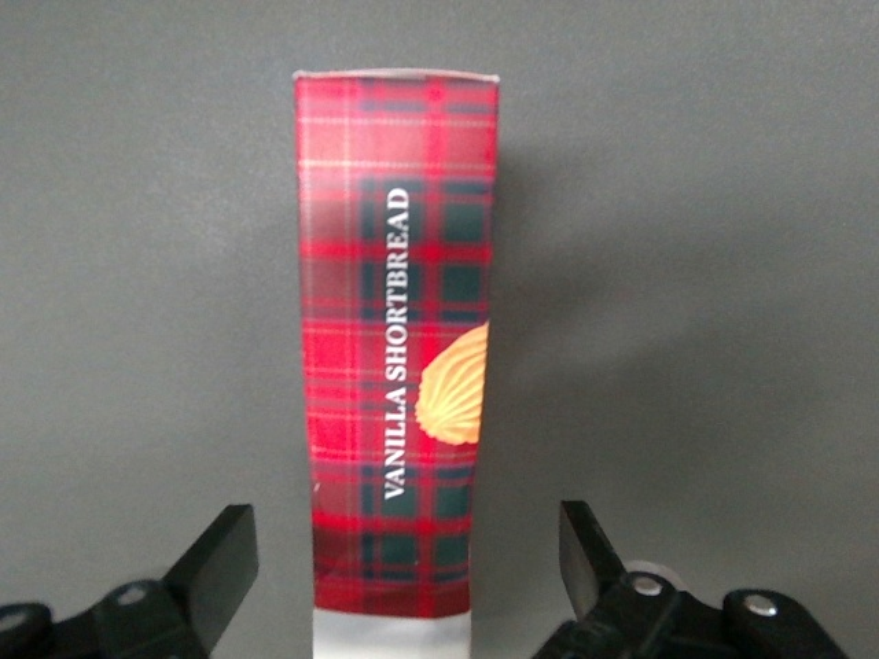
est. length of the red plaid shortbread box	12 cm
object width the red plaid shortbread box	4 cm
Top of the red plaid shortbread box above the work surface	10 cm
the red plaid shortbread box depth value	10 cm
